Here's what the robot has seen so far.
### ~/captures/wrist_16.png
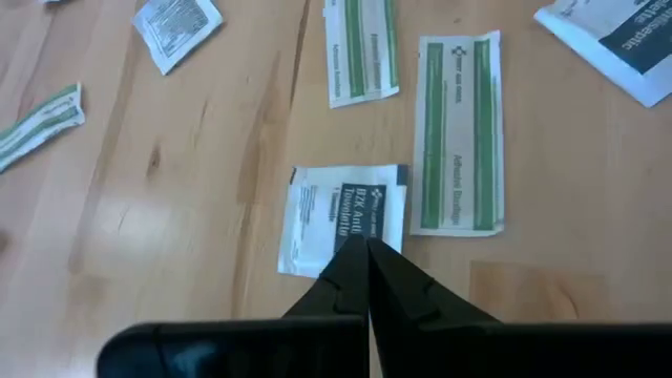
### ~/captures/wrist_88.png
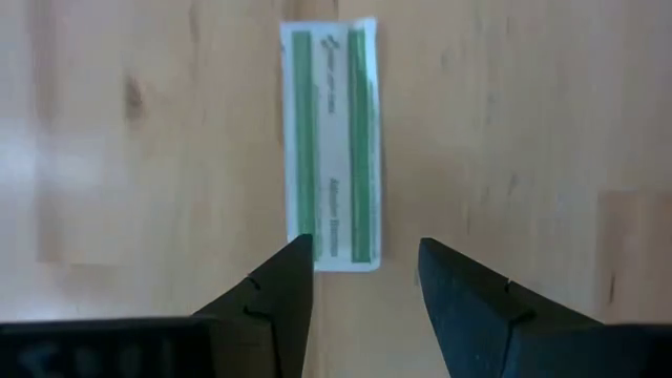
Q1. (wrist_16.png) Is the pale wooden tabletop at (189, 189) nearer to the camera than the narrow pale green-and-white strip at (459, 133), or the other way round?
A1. The narrow pale green-and-white strip.

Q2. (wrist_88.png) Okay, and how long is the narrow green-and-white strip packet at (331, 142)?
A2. 9.2 centimetres.

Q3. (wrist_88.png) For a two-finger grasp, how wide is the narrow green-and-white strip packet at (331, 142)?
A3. 3.6 centimetres.

